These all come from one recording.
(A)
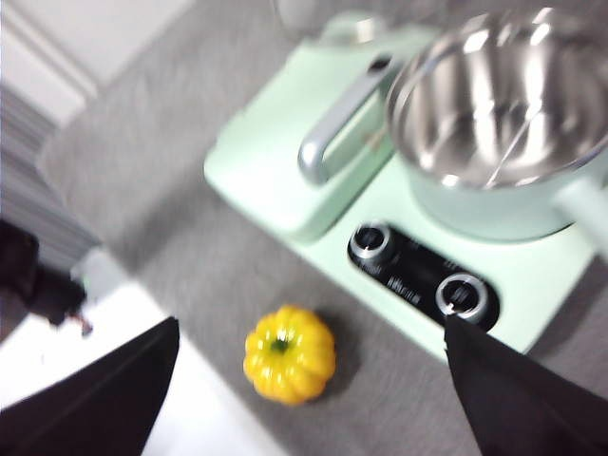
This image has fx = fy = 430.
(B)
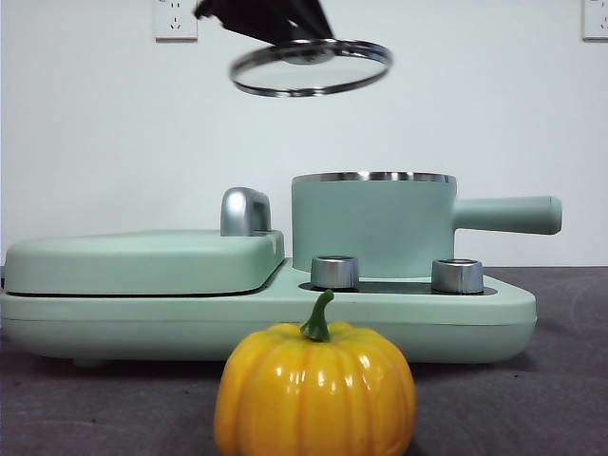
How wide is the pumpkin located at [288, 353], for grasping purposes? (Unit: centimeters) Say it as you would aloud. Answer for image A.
Eight centimetres.
